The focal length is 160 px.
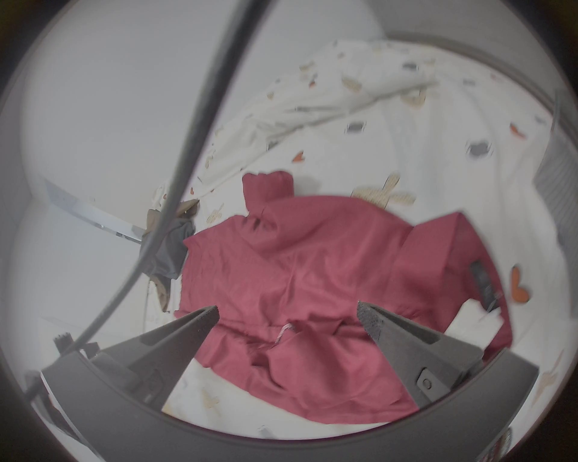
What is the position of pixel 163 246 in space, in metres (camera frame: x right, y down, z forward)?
(-0.438, 0.054, 0.454)

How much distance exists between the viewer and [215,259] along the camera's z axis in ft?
1.142

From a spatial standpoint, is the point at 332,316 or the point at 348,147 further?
the point at 348,147

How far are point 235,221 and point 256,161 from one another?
24.0 cm

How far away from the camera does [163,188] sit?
37.81 inches

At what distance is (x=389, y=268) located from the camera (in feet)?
0.483

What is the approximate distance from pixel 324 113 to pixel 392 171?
22.9cm

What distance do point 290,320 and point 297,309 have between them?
0.060 feet

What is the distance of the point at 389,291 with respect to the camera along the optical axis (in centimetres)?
14.1

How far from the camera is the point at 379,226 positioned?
145mm

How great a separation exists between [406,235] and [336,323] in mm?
124

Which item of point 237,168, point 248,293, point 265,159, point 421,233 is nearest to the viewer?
point 421,233

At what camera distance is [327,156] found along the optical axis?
0.283m

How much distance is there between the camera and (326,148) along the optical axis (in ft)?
0.956

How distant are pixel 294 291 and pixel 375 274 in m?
0.106

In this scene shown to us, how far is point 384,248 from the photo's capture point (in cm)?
14.9

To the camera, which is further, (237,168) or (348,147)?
(237,168)

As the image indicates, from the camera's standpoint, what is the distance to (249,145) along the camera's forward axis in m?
0.443

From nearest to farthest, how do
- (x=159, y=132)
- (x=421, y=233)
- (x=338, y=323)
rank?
(x=421, y=233) < (x=338, y=323) < (x=159, y=132)

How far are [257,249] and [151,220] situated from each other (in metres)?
0.617

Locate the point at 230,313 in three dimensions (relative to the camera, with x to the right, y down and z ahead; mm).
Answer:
(-109, 153, 260)

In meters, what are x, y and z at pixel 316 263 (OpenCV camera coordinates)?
(0.036, 0.042, 0.195)

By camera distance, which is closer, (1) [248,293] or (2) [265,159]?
(1) [248,293]
